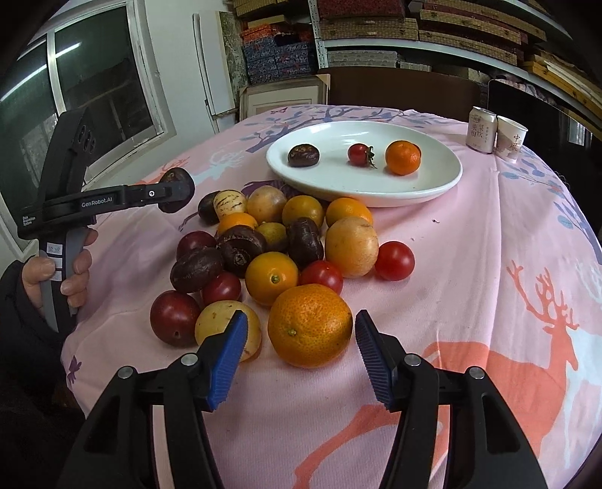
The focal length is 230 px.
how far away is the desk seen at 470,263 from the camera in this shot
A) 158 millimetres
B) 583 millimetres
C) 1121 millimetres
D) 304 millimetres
A)

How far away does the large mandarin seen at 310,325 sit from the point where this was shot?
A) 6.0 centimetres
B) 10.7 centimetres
B)

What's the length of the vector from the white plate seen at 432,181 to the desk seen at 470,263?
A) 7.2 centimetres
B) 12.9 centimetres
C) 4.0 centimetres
B)

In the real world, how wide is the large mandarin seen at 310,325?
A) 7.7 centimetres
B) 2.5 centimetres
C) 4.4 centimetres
C)

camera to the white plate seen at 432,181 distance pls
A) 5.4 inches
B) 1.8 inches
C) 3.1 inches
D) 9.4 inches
D)

